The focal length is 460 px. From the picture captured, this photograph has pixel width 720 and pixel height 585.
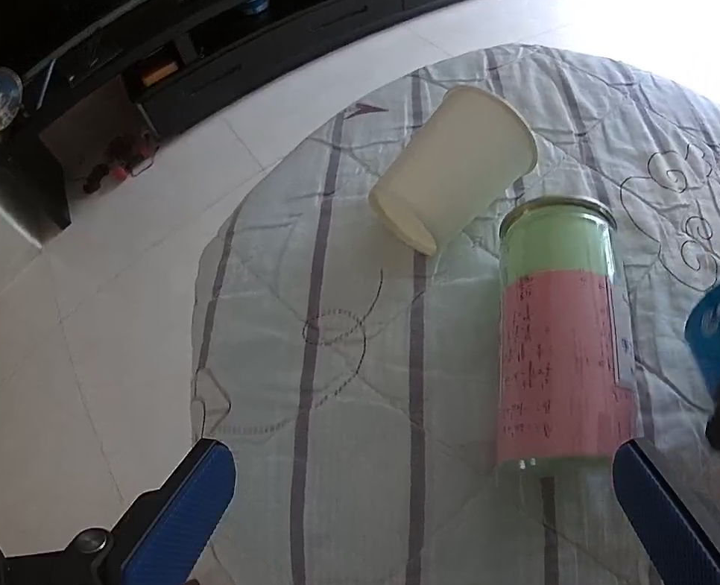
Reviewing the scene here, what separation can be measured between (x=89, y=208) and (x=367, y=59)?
1.108 metres

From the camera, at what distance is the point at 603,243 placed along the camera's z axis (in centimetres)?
20.5

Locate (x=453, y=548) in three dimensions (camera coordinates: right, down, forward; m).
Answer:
(0.044, 0.128, 0.201)

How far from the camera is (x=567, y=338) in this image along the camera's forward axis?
0.181 meters

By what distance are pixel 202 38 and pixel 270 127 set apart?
414mm

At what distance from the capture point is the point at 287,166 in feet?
1.092

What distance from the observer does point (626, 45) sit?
4.715ft

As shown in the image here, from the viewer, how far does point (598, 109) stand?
32.2 centimetres

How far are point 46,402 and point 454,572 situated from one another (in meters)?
1.328

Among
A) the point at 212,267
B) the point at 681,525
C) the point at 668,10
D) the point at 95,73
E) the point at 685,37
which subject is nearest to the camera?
the point at 681,525

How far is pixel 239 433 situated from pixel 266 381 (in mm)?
34

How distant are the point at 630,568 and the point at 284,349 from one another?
230 mm

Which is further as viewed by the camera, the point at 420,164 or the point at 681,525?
the point at 420,164

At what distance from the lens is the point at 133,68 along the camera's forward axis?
4.218ft

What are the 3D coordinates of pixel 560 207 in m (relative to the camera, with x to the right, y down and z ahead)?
(0.100, -0.044, 0.215)

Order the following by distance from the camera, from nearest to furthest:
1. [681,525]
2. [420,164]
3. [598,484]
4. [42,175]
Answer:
[681,525] < [598,484] < [420,164] < [42,175]

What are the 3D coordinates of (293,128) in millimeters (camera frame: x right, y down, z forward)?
(-219, -515, 1379)

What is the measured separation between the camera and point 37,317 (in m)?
1.227

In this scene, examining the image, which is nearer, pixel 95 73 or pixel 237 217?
pixel 237 217

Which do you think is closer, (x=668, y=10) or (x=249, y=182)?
(x=249, y=182)

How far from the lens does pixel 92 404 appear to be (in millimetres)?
1061

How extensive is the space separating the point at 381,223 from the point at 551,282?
129 mm

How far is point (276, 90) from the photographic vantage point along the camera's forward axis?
1489 millimetres
